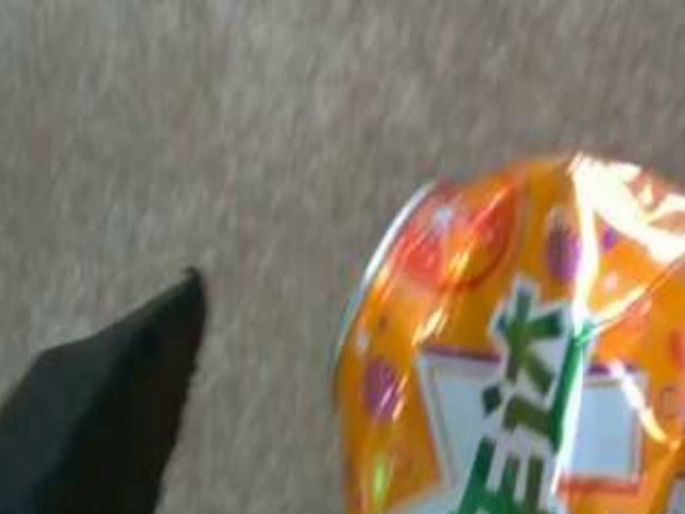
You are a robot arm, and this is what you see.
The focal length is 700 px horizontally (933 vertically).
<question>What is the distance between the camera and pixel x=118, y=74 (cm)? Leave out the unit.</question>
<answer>30</answer>
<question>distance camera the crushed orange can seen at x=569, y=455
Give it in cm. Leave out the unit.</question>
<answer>11</answer>
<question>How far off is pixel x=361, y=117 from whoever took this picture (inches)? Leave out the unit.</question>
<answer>9</answer>
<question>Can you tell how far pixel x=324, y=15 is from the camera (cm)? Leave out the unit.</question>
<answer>24</answer>
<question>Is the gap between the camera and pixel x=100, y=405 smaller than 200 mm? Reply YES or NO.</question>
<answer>YES</answer>
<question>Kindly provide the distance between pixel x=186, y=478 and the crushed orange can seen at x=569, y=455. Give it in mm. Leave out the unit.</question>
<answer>154</answer>
